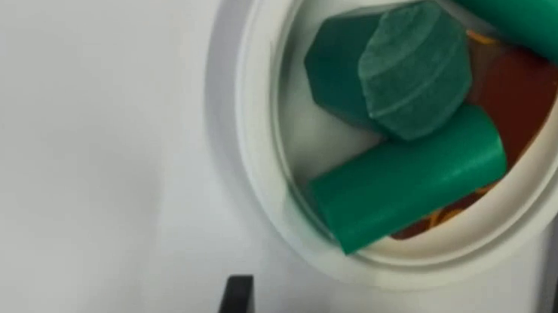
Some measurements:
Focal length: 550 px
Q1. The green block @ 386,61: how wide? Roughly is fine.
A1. 2 in.

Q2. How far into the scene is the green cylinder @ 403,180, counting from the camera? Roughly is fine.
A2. 7 in.

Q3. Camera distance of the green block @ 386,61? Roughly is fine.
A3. 6 in.

